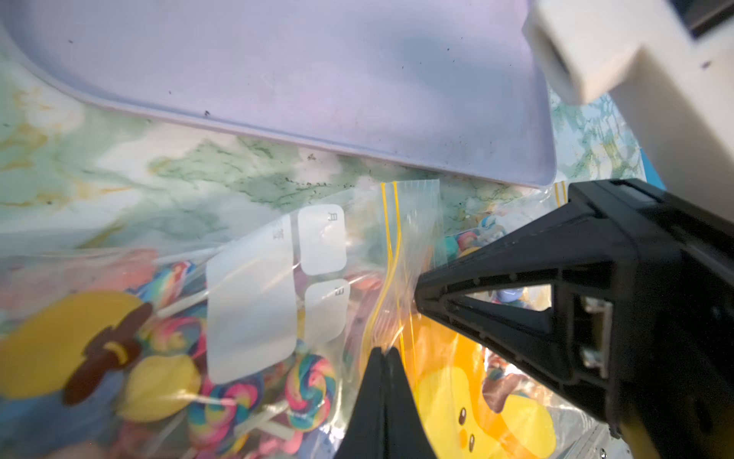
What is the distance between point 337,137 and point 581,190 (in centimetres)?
13.2

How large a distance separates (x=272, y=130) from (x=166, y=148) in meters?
0.049

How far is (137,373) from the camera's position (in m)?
0.082

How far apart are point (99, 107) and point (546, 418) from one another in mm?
285

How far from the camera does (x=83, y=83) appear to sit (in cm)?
10.6

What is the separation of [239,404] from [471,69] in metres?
0.282

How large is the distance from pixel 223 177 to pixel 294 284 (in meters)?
0.068

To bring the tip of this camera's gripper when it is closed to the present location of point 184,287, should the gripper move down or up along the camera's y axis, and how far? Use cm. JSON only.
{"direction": "up", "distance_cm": 2.6}

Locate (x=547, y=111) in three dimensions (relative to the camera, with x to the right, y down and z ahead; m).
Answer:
(0.196, -0.114, 0.301)

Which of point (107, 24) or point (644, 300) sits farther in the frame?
point (107, 24)

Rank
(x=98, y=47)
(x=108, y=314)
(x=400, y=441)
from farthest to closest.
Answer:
(x=98, y=47)
(x=108, y=314)
(x=400, y=441)

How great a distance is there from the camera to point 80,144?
0.105 m

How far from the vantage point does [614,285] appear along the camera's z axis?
79 mm

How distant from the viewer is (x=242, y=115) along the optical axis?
136 millimetres

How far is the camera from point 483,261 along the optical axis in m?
0.111

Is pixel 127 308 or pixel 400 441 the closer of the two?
pixel 400 441

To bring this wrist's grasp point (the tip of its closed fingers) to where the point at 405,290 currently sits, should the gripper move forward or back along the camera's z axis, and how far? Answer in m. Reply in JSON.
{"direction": "forward", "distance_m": 0.039}

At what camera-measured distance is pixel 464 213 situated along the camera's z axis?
0.219 m

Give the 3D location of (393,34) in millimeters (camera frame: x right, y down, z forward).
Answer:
(11, -130, 197)

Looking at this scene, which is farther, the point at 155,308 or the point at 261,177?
the point at 261,177

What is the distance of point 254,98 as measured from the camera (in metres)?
0.140

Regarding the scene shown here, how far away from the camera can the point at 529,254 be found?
10.1 centimetres

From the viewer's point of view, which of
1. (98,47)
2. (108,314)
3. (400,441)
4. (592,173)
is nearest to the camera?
(400,441)

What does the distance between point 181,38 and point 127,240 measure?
0.093 metres

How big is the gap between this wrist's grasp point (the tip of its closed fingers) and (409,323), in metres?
0.040

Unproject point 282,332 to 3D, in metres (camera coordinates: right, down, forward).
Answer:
(-0.039, 0.044, 0.102)

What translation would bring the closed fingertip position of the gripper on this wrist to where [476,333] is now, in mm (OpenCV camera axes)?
(47, 3, 29)
